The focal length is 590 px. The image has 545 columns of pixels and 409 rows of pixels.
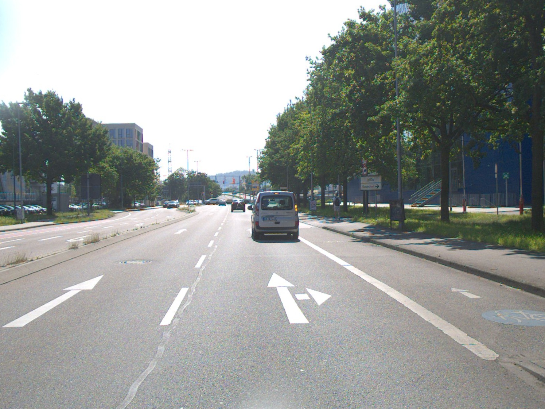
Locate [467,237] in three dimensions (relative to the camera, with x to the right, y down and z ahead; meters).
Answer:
(6.21, 1.00, 18.51)

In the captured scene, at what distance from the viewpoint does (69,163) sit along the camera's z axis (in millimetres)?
64853

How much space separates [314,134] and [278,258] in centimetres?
3667

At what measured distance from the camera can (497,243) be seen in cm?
1618

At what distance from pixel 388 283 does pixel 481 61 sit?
1658cm

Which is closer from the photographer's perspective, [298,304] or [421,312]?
[421,312]

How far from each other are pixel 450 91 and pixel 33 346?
800 inches

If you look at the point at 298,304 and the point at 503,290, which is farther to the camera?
the point at 503,290

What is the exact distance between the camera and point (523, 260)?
40.2 feet

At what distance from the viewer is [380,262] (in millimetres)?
13882

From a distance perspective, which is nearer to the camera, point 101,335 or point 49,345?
point 49,345

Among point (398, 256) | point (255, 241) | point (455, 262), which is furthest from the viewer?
point (255, 241)

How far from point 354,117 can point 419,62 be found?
839 cm

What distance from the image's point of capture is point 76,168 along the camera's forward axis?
218 ft

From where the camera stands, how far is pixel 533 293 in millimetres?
9002

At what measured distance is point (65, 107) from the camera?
69077mm

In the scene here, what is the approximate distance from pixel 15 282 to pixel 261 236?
13708 millimetres

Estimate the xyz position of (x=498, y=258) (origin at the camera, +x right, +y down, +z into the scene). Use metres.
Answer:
(5.05, 1.14, 12.97)

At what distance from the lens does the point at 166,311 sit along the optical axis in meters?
7.98

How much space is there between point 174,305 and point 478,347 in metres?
4.27

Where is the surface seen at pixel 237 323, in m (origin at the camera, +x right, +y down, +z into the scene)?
(-0.42, 1.37, 7.16)

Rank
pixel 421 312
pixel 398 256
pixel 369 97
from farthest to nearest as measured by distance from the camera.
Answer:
pixel 369 97 → pixel 398 256 → pixel 421 312

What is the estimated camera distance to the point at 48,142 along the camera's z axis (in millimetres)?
64250
